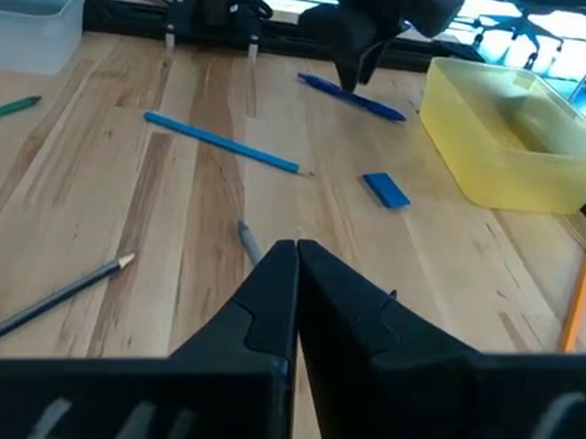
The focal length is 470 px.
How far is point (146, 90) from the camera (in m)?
0.51
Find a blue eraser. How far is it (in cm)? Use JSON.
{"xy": [394, 199], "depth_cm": 40.8}
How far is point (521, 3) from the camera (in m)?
3.27
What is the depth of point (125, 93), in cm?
49.9
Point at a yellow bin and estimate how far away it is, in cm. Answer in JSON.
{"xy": [532, 160], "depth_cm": 38.6}
